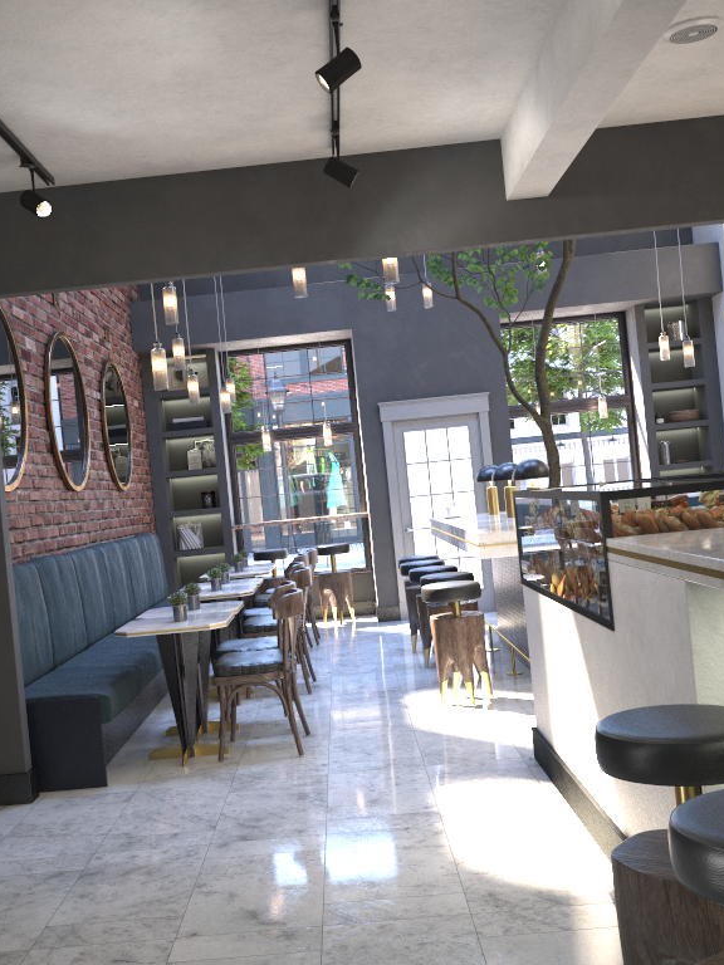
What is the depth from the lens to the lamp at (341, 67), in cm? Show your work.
Edge pixels: (320, 85), (356, 54)
True size parallel to the image plane ≈ 15.9 cm
Size in the image = √((356 − 320)² + (85 − 54)²) = 48 px
Focal length ≈ 1110 px
Distance = focal length × true size / size in the image = 1110 × 15.9 / 48 = 367.7 cm
